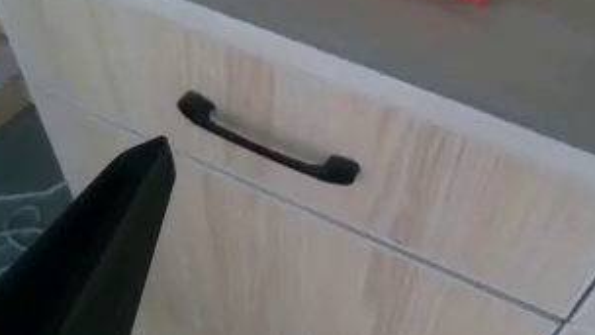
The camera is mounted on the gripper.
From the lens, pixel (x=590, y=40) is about 36.4 centimetres away.
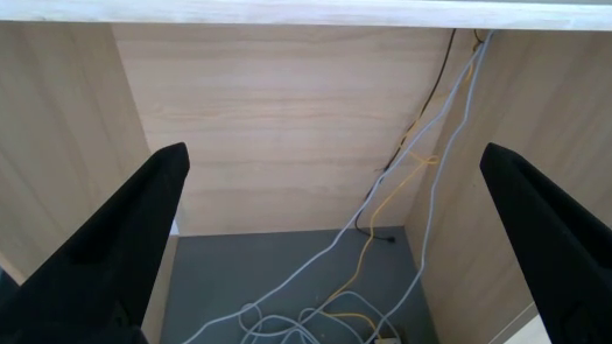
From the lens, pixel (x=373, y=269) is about 108.5 centimetres away.
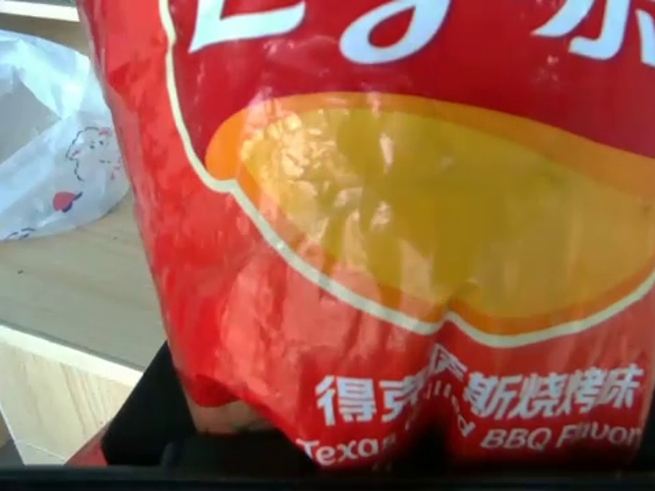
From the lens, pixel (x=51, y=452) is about 41.0 centimetres away.
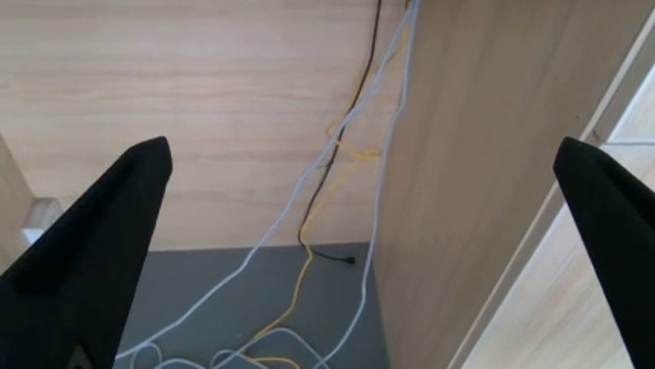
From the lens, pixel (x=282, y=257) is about 113.1 centimetres away.
